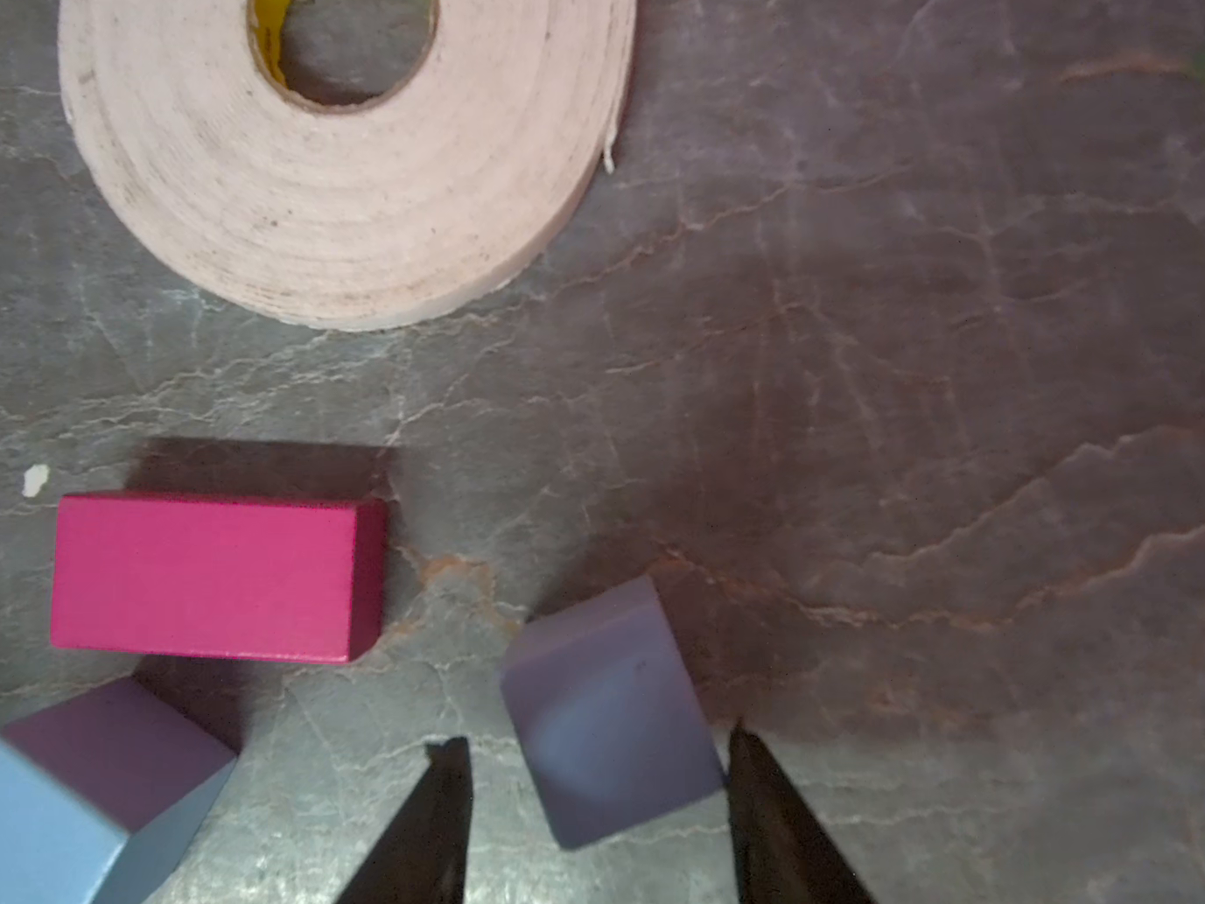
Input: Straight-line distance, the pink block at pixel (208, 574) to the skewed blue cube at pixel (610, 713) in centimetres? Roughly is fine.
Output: about 8 cm
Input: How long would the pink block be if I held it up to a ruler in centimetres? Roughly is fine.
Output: about 6 cm
